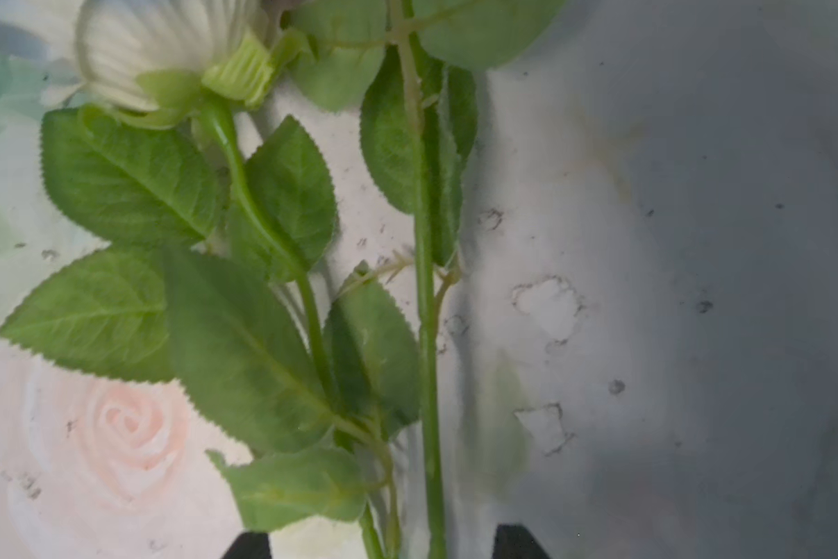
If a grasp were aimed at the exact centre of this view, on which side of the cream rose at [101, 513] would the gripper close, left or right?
right
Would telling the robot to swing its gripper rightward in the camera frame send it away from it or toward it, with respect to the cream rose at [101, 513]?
away from it
